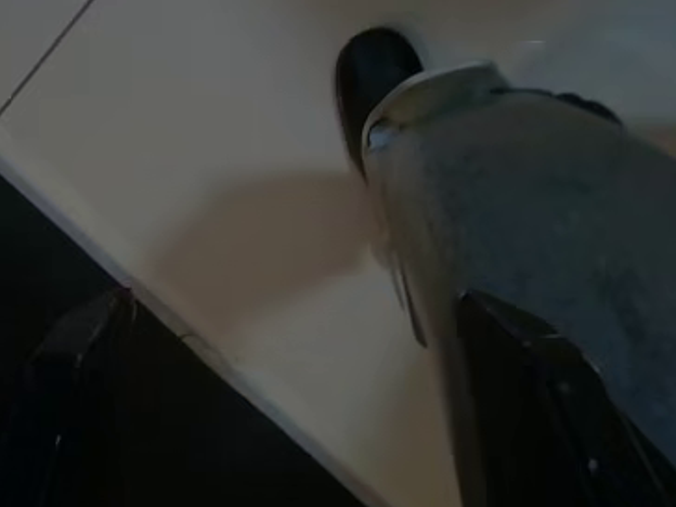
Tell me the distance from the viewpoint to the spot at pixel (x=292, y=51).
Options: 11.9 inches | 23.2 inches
23.2 inches
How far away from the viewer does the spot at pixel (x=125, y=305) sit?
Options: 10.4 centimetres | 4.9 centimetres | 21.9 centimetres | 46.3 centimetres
10.4 centimetres
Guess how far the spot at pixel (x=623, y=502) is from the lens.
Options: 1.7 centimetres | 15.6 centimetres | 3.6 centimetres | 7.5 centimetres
7.5 centimetres
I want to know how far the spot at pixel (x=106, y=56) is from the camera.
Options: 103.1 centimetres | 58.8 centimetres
58.8 centimetres
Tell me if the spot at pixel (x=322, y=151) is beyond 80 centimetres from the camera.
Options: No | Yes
No
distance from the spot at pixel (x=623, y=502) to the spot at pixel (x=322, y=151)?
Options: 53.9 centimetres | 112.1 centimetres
53.9 centimetres
